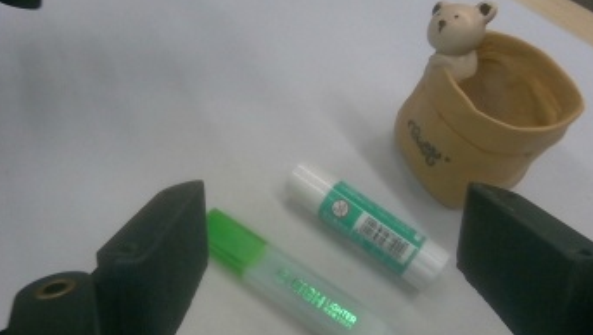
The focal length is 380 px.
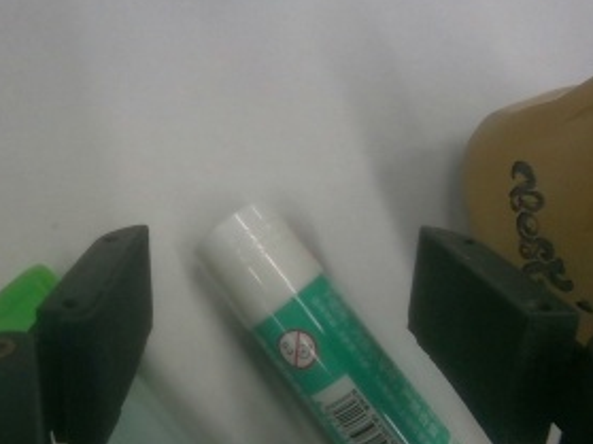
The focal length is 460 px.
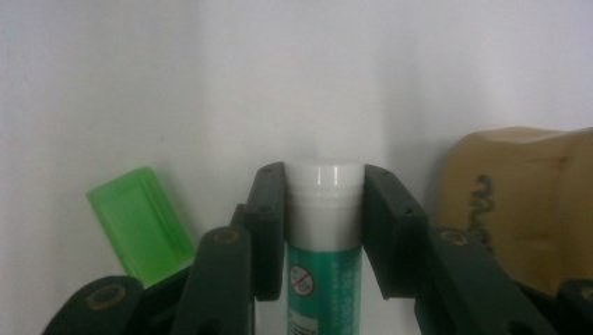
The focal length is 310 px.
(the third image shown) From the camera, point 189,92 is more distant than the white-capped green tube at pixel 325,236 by 5 cm.
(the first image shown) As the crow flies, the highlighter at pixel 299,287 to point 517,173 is 14 cm.
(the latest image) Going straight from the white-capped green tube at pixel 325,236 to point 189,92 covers 9 cm.
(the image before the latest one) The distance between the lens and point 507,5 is 18 cm.
